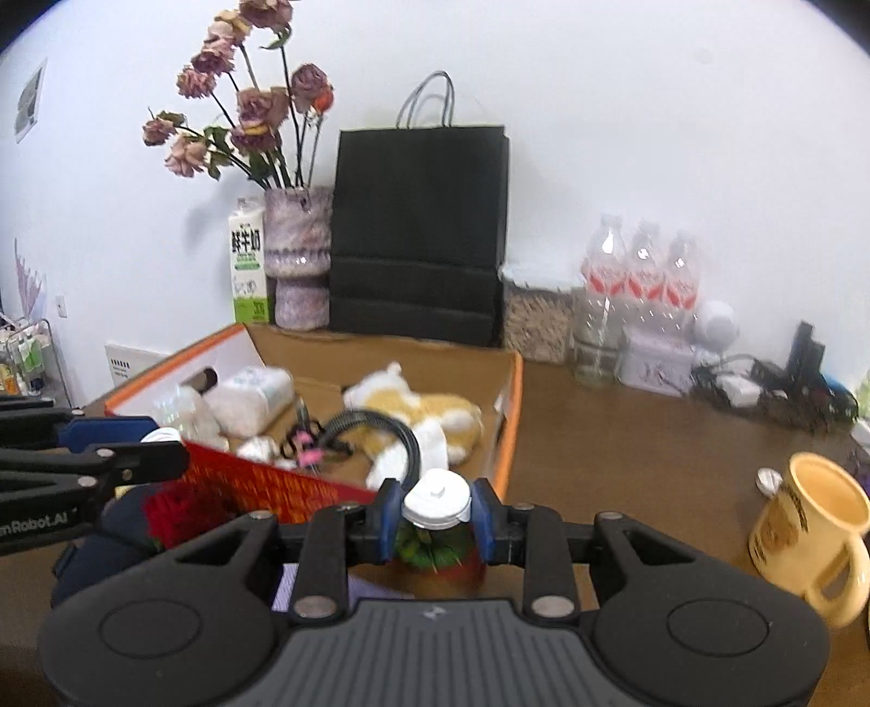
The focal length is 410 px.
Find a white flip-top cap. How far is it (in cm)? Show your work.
Position in the image: (437, 495)
Edges: (435, 530), (438, 468)
Size in pixels = √((438 − 435)² + (530 − 468)²) = 62 px
Physical size ≈ 2.2 cm
Depth = focal length × physical size ÷ size in pixels = 410 × 2.2 ÷ 62 = 14.5 cm
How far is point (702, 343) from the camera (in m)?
0.526
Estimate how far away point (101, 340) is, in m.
1.022
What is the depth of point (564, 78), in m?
0.461
